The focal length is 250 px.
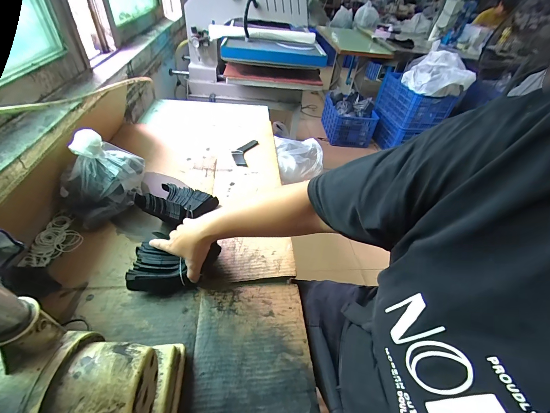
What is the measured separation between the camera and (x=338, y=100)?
2.42 m

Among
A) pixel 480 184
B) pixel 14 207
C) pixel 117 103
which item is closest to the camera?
pixel 480 184

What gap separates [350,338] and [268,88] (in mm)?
1226

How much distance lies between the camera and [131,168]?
59.2 cm

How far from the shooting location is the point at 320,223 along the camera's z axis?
15.42 inches

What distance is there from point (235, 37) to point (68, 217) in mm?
1117

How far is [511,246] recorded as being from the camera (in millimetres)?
170

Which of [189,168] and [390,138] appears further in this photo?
[390,138]

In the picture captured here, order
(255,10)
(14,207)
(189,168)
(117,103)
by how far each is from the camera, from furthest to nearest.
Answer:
1. (255,10)
2. (117,103)
3. (189,168)
4. (14,207)

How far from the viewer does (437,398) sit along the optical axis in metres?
0.21

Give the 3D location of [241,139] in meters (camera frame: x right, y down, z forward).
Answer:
(-0.118, -0.238, 0.898)

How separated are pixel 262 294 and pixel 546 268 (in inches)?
16.86

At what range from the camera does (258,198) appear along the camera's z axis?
2.312 ft

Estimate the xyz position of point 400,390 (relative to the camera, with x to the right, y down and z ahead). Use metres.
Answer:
(0.122, 0.178, 0.247)

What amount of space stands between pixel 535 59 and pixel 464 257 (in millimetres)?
2250

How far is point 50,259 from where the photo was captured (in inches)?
20.46

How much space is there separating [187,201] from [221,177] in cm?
15.7

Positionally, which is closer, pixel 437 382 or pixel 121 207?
pixel 437 382

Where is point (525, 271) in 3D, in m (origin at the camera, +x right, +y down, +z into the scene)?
(0.161, 0.042, 0.164)

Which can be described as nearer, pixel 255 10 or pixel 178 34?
pixel 255 10

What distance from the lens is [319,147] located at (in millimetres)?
942

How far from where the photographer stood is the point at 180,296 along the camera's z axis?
1.626 feet

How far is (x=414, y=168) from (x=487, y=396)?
0.18 metres
